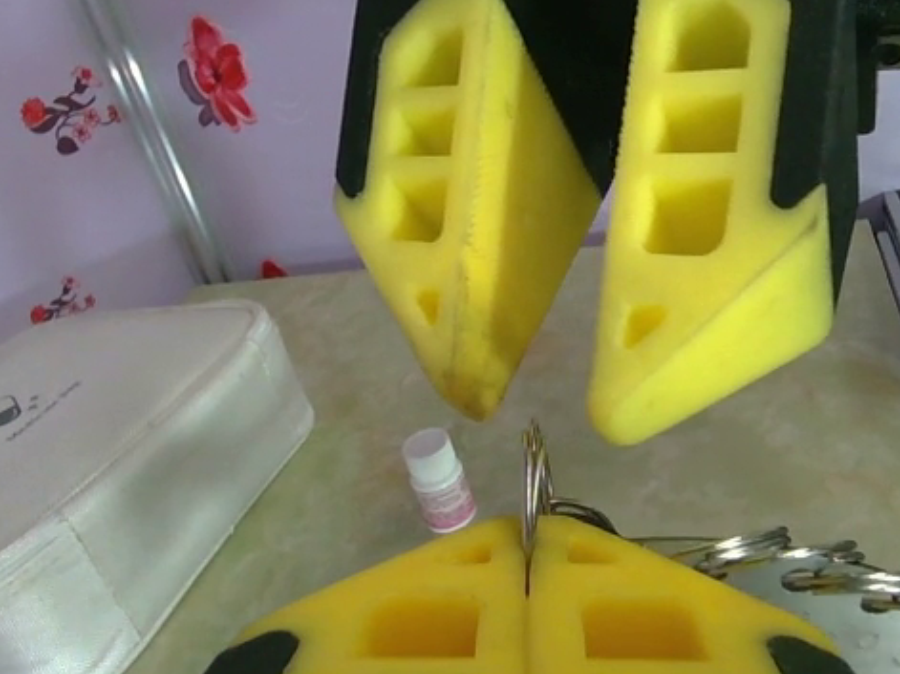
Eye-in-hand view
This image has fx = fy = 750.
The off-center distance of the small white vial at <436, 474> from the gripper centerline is five centimetres to the left.
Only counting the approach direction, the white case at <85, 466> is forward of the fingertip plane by twenty centimetres.
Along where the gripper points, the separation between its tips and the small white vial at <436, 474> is twenty-two centimetres.
